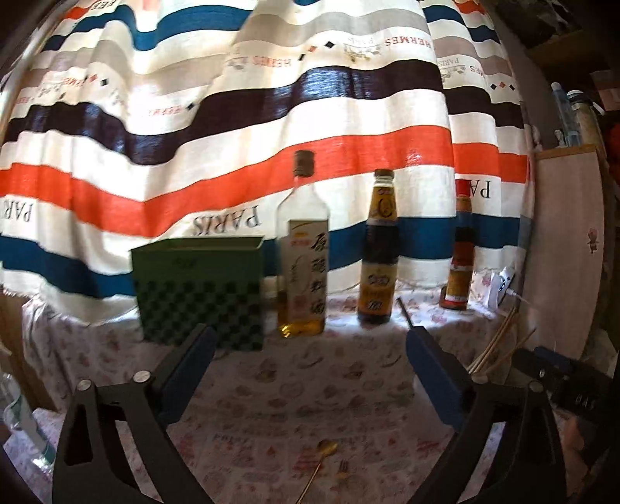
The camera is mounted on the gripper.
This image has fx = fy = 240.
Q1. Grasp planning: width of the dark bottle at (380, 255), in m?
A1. 0.057 m

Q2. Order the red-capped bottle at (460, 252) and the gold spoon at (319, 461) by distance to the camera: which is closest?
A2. the gold spoon

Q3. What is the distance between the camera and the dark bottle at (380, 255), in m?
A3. 0.348 m

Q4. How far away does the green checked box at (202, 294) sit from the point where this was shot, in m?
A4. 0.258 m

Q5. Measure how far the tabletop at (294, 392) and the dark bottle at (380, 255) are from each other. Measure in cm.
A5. 24.3 cm

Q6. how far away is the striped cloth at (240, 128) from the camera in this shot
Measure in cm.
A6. 30.7 cm

